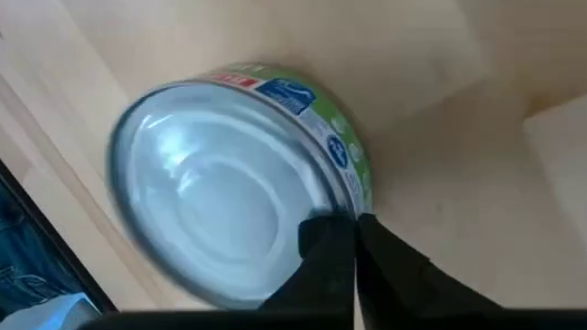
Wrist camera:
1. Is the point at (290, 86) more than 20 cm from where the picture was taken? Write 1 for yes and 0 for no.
0
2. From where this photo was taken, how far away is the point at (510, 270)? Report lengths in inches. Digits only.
4.0
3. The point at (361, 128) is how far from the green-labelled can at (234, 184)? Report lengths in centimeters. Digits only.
4.1
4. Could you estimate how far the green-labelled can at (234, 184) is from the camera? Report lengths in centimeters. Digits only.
11.1
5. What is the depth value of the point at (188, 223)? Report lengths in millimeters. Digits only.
123
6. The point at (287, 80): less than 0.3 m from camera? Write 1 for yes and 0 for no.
1
